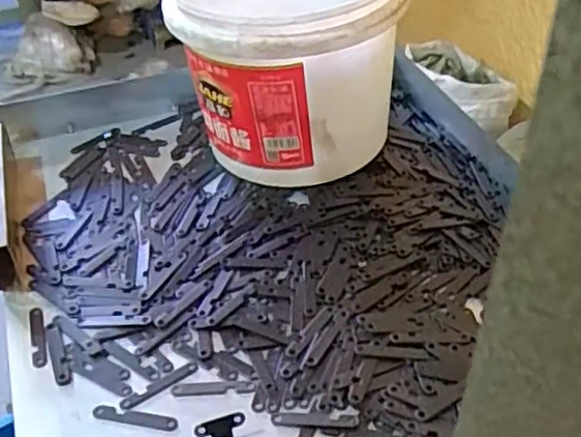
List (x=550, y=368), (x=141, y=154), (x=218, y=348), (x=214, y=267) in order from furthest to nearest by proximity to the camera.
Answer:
1. (x=141, y=154)
2. (x=214, y=267)
3. (x=218, y=348)
4. (x=550, y=368)

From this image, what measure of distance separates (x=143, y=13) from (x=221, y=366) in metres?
2.143

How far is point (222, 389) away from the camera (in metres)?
0.431

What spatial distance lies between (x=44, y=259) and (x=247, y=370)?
188mm

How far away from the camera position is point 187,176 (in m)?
0.595

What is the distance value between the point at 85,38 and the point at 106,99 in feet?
6.335

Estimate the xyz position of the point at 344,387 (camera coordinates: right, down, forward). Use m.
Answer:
(0.033, 0.103, 0.423)

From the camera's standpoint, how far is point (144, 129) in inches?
25.80

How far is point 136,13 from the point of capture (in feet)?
7.835

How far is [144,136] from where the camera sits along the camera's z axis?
0.648 metres

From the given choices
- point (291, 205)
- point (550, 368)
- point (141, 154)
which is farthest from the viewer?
point (141, 154)

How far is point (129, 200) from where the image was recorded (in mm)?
575

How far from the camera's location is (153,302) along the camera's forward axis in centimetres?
48.4

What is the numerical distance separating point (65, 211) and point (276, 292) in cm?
19.9

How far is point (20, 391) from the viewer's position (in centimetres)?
43.1

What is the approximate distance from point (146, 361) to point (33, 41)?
2.087 m

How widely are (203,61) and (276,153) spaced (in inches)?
3.62

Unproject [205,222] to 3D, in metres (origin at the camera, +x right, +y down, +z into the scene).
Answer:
(-0.068, 0.003, 0.549)

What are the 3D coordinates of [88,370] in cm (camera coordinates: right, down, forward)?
(-12.9, 9.7, 44.6)

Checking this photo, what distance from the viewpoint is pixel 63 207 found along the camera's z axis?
0.570m

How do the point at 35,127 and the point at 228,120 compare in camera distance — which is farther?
the point at 35,127

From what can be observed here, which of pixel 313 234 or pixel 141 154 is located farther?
pixel 141 154

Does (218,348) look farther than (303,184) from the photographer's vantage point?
No
